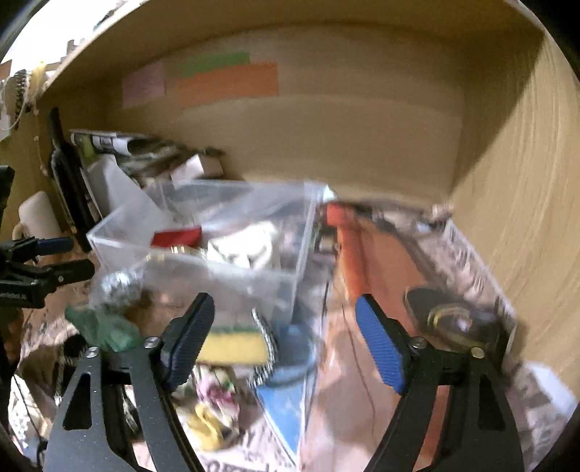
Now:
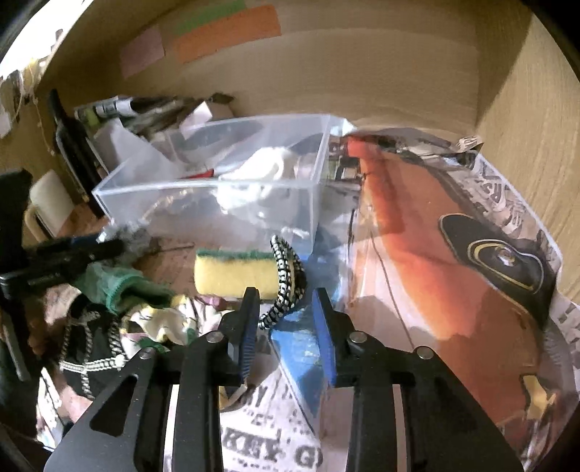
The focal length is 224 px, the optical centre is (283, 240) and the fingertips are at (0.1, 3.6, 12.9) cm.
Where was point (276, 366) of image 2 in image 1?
[261, 415]
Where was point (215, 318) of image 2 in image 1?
[209, 378]
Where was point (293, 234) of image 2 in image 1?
[274, 305]
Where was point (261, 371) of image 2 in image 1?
[249, 419]
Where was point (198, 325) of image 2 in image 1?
[194, 382]
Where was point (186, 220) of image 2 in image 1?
[177, 281]
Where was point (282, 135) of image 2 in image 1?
[268, 199]
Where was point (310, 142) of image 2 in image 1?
[292, 206]
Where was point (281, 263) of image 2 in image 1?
[266, 337]
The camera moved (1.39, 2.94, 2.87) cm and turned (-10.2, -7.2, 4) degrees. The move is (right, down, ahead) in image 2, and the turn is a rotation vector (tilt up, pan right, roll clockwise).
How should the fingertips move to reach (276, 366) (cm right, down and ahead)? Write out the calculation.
Same point in image 1: (261, 415)
Lens distortion: too large to triangulate
Estimated depth ≈ 11.8 cm
Right of the camera ≈ -0.4 cm
Down from the camera ≈ 7.4 cm
Offset = (right, down, depth) - fingertips = (-0.4, 7.4, 11.8) - (0.1, 3.6, 12.9) = (-0.5, 3.8, -1.1) cm
Between the fingers? no
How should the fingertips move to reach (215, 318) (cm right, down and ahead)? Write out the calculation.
Same point in image 1: (209, 378)
Lens distortion: too large to triangulate
Estimated depth ≈ 12.6 cm
Right of the camera ≈ -4.1 cm
Down from the camera ≈ 4.7 cm
Offset = (right, down, depth) - fingertips = (-4.1, 4.7, 12.6) - (0.1, 3.6, 12.9) = (-4.2, 1.1, -0.3) cm
Between the fingers? maybe
